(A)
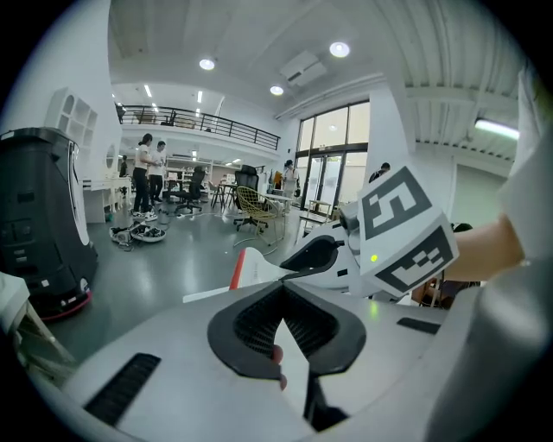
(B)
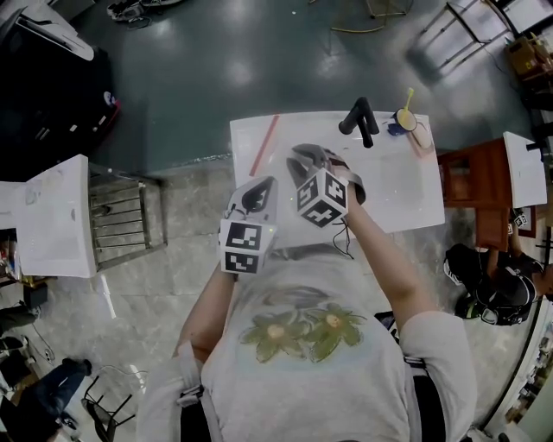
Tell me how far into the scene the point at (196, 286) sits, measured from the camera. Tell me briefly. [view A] It's roughly 2.7ft from the lens.
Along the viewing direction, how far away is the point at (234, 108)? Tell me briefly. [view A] The depth is 14.7ft.
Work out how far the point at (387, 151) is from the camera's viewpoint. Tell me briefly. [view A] 8.6ft.
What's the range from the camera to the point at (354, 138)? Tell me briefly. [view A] 11.8ft.
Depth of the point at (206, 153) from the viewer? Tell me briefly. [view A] I'd estimate 17.2ft.
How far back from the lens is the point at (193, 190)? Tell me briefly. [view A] Looks like 8.5ft.
